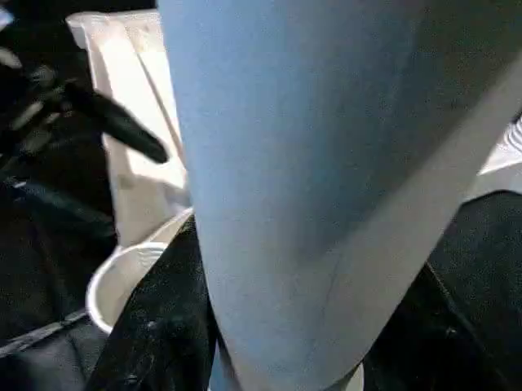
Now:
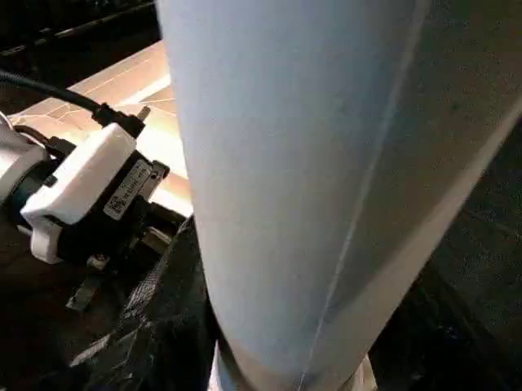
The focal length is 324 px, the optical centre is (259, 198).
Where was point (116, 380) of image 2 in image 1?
on the gripper
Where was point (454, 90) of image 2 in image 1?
on the gripper
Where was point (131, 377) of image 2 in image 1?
on the gripper
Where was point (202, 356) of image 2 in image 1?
on the gripper
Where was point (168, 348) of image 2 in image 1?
on the gripper
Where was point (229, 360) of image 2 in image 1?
on the gripper
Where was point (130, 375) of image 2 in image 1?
on the gripper
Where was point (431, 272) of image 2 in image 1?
on the gripper
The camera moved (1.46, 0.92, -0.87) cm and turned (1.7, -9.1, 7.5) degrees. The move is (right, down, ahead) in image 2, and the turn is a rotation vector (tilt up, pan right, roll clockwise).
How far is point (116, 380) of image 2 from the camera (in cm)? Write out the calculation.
Match in image 1: it moves with the camera, so can't triangulate
Depth by eye ≈ 5.4 cm
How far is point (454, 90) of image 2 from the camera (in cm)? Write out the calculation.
Match in image 1: it moves with the camera, so can't triangulate
Depth by eye ≈ 3.8 cm
